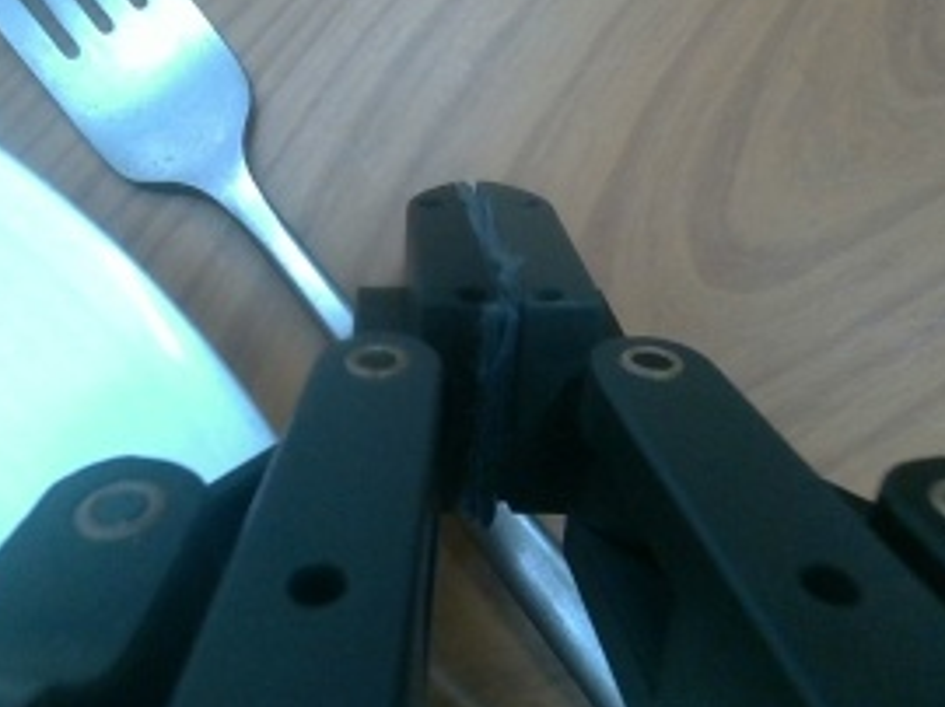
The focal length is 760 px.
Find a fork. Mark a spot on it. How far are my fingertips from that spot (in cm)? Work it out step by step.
Where the fingertips would meet: pixel (453, 289), depth ≈ 10.8 cm
Fork: pixel (134, 64), depth ≈ 10.6 cm
Ahead = object depth − fingertip depth = 10.6 − 10.8 = -0.2 cm
Right of the fingertips ≈ -4.5 cm
Down from the fingertips ≈ -3.1 cm
Total distance = √(ahead² + right² + down²) = √((-0.2)² + (-4.5)² + (-3.1)²) = 5.5 cm
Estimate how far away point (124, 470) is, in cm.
6.7
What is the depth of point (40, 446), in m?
0.080
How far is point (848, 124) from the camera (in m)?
0.118
